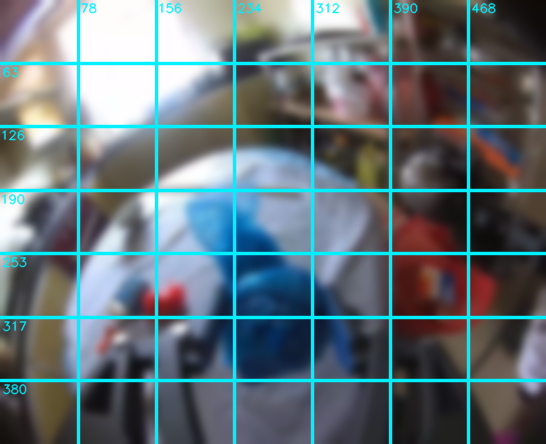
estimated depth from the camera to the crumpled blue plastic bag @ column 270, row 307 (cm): 10
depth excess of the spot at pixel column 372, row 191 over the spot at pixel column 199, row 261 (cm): 22
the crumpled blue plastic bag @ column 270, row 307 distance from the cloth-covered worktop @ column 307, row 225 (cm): 26
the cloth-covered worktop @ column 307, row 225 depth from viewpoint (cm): 35
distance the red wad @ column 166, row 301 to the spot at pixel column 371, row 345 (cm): 30
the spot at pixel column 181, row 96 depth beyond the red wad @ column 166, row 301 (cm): 98
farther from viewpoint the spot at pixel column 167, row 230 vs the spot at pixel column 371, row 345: spot at pixel column 167, row 230
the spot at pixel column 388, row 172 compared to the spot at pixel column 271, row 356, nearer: spot at pixel column 271, row 356
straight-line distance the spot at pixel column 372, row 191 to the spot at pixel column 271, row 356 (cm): 62
